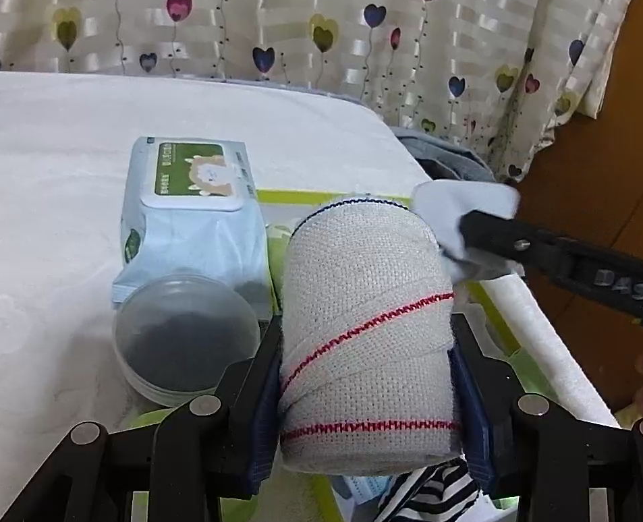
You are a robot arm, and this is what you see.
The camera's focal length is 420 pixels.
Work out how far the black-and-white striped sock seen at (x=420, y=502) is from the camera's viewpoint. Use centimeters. 17.1 cm
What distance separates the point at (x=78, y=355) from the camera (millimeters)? 214 mm
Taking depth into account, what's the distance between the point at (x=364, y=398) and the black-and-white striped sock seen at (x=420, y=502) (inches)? 5.2 in
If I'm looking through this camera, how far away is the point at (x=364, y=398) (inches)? 3.2 in
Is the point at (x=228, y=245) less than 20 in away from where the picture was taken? yep
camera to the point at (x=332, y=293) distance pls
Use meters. 0.098 m
